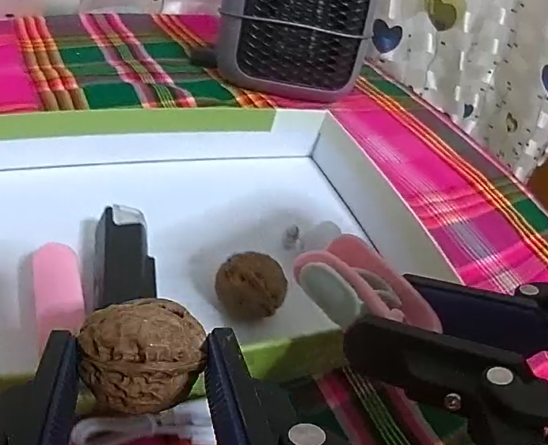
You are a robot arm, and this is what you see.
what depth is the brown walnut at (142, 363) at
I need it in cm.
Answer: About 11 cm
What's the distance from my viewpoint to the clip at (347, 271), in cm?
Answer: About 15 cm
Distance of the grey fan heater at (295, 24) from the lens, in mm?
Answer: About 338 mm
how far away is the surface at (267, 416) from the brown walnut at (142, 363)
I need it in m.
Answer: About 0.03 m
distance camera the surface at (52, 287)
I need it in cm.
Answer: About 16 cm
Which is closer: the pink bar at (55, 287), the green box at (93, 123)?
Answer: The pink bar
